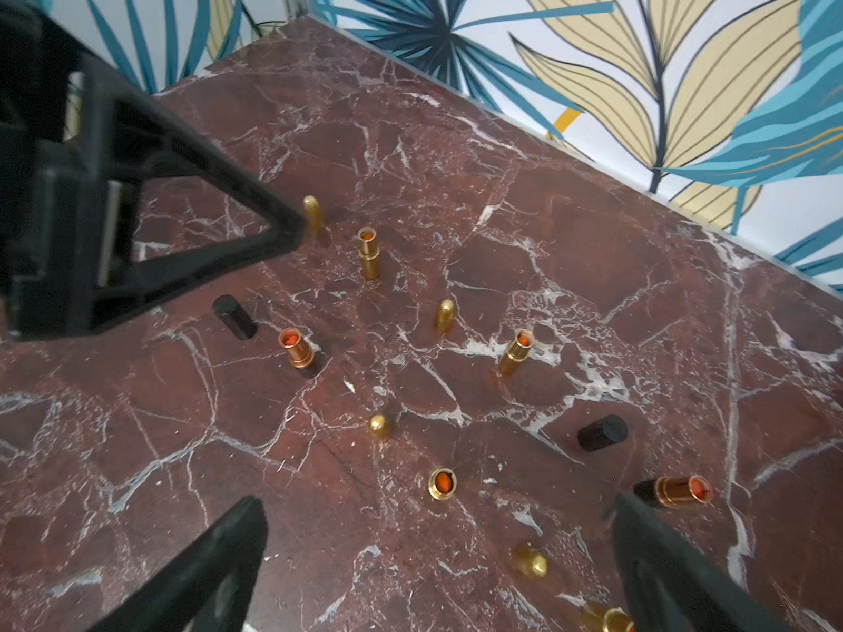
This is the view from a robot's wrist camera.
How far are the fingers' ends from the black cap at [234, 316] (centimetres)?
27.8 cm in a straight line.
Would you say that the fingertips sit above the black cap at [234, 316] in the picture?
No.
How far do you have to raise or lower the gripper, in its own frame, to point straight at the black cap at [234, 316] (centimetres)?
It's 5.2 cm down in the gripper's frame.
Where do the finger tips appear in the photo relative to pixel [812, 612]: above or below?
In the photo, the finger tips are above pixel [812, 612].
